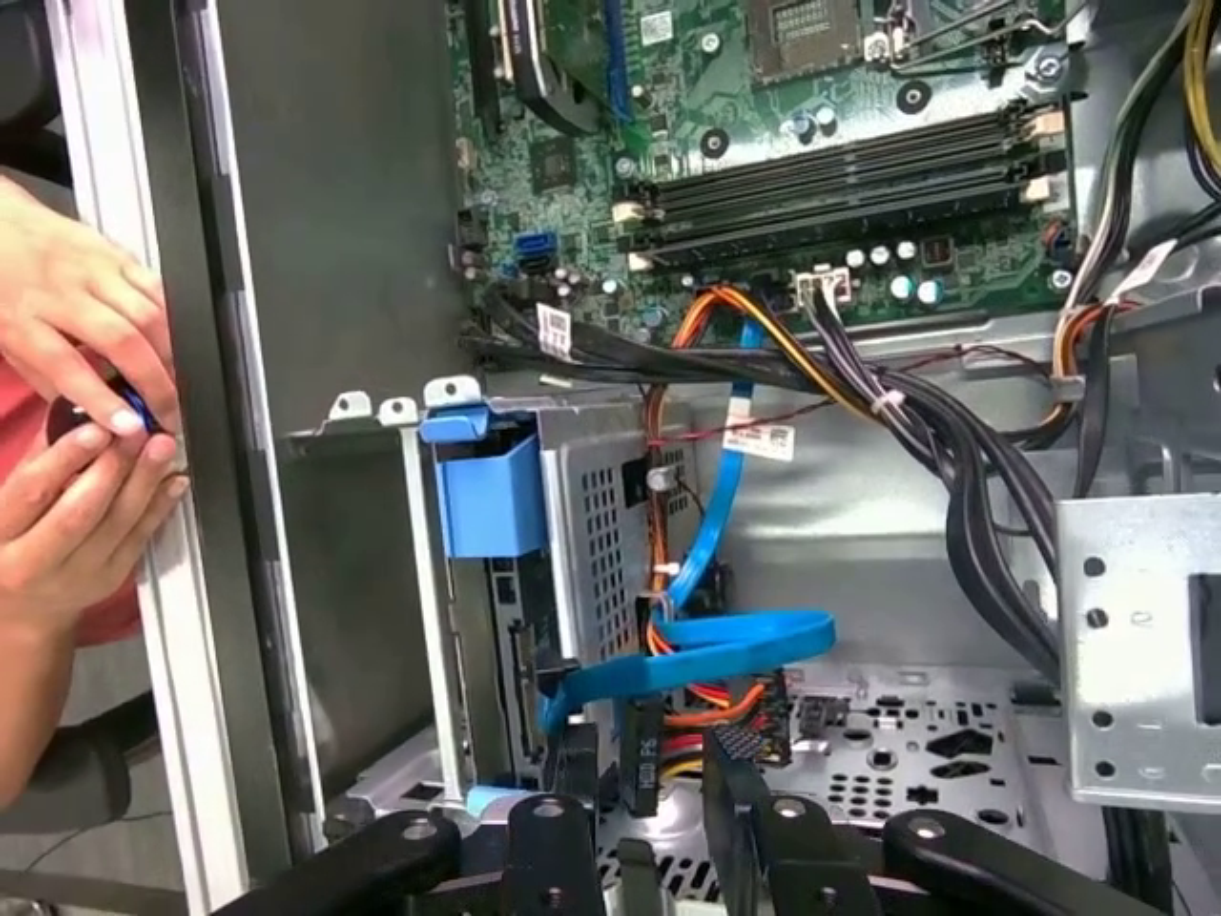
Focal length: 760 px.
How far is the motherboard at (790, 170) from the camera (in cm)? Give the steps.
Physical size ≈ 24.5 cm
Edge pixels: (460, 170), (1071, 170)
Size in the image = 1071 - 460 = 611 px
Distance from the camera = focal length · physical size / size in the image = 760 · 24.5 / 611 = 30.5 cm
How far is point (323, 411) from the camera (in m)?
0.246
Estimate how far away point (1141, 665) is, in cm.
14.2
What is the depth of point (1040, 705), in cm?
28.4
